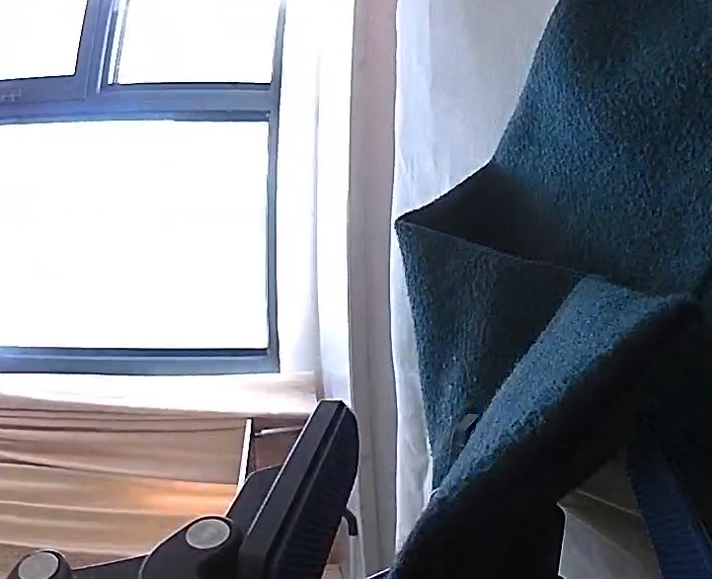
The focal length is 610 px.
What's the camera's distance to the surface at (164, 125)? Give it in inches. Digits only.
92.7
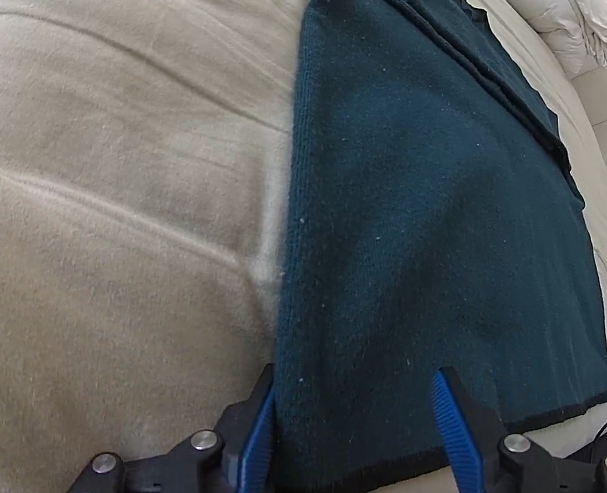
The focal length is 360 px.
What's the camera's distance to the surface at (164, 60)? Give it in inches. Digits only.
4.7
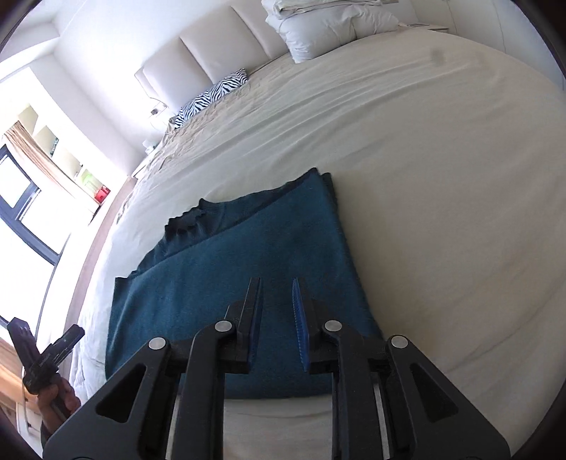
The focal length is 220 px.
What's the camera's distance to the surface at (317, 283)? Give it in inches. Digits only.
7.3
